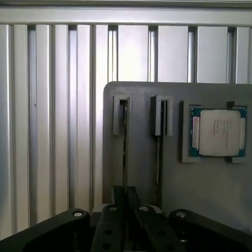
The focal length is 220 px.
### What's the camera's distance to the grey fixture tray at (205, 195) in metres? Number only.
0.216

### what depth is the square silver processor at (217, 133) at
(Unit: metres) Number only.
0.201

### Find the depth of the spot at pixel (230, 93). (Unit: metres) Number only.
0.215

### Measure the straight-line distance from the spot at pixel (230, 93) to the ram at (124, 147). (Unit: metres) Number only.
0.114

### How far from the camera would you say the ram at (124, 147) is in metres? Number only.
0.204

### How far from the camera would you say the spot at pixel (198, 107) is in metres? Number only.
0.202

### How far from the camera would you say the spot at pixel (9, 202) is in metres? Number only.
0.205

